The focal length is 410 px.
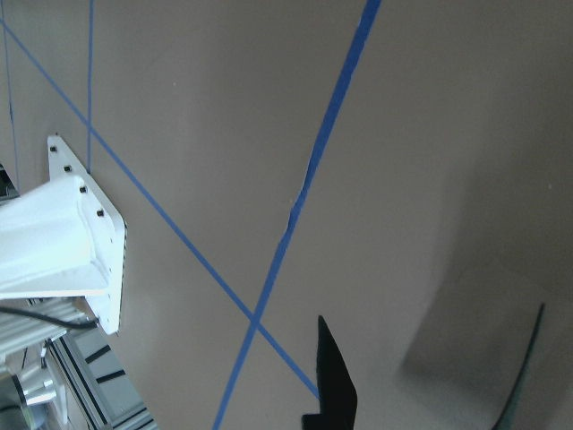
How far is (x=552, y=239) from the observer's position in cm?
20.8

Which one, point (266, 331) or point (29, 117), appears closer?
point (266, 331)

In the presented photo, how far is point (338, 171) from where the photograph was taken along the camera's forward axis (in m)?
0.296

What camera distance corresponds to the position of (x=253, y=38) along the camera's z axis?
1.062ft

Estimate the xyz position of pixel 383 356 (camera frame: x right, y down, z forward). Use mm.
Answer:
(72, 106, 307)

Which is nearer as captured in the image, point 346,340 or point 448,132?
point 448,132

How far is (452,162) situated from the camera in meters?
0.236

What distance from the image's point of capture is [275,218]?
1.168ft

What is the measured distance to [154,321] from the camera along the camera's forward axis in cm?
60.1

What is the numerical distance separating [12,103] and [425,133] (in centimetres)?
94.6

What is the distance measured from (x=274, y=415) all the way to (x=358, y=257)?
0.761 ft

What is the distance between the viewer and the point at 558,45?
0.187 metres

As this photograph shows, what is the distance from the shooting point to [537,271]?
0.713ft

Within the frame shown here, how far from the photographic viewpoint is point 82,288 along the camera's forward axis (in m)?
0.634

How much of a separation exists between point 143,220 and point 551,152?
0.472m

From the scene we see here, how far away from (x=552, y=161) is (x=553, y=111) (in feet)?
0.078

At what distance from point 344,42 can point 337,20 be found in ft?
0.050

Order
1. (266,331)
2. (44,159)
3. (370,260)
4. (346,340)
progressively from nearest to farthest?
(370,260) → (346,340) → (266,331) → (44,159)

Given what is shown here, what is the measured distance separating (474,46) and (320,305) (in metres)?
0.220

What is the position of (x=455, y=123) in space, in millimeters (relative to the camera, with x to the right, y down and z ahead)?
(93, -50, 229)

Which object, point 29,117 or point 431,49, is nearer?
point 431,49

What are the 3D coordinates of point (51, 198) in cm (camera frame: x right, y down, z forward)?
(-35.2, -2.3, 61.8)

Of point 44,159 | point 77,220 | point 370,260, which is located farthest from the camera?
point 44,159
